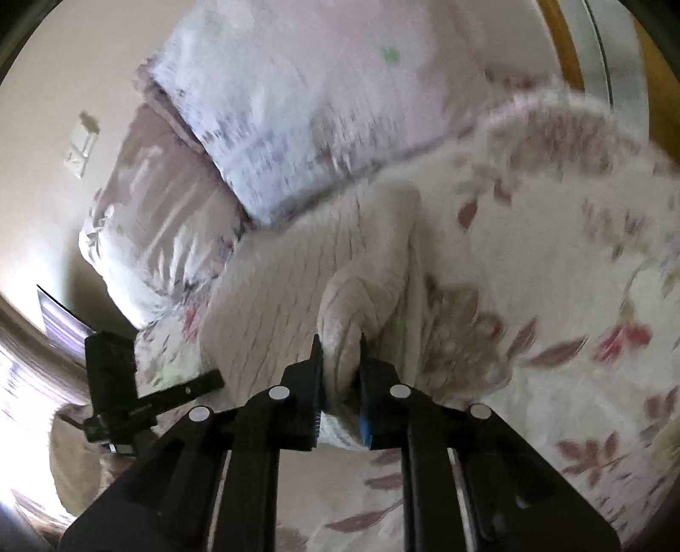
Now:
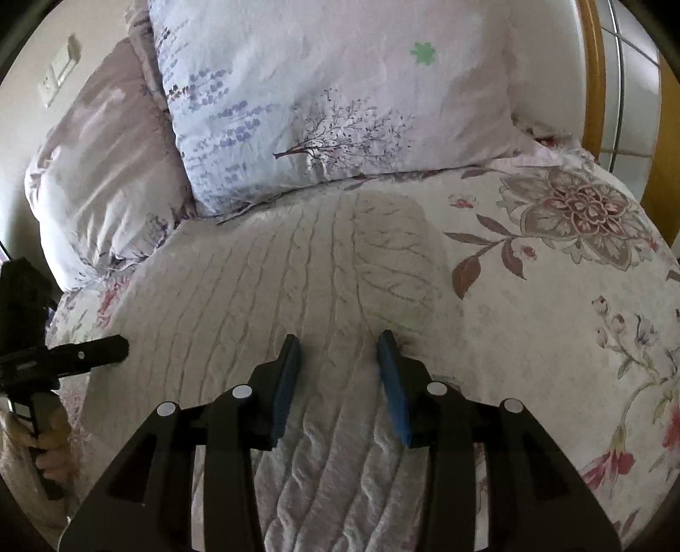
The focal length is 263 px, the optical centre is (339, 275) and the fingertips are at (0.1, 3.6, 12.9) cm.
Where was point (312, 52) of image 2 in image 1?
[308, 80]
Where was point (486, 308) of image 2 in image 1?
[486, 231]
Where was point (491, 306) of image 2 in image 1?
[490, 229]
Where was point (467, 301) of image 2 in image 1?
[471, 230]
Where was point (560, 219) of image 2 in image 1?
[540, 152]
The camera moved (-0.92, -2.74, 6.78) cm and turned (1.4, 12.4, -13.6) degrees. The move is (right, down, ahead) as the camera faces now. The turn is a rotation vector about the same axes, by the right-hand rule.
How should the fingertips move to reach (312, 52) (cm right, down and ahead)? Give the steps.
Same point in image 1: (308, 80)
Lens distortion: too large to triangulate
Depth ≈ 16.7 cm
Right of the camera ≈ -2.4 cm
Down from the camera ≈ -19.6 cm
From the fingertips = (right, down, depth) − fingertips = (-2.4, -19.6, 16.7) − (0.1, 3.6, 12.9) = (-2.5, -23.2, 3.8) cm
Would the fingertips close on that exact spot? no
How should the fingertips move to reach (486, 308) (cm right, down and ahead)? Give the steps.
Same point in image 1: (486, 231)
Lens distortion: too large to triangulate
Depth ≈ 14.4 cm
Right of the camera ≈ 9.1 cm
Down from the camera ≈ 2.1 cm
From the fingertips = (right, down, depth) − fingertips = (9.1, 2.1, 14.4) − (0.1, 3.6, 12.9) = (9.0, -1.5, 1.5) cm
Would the fingertips close on that exact spot? no
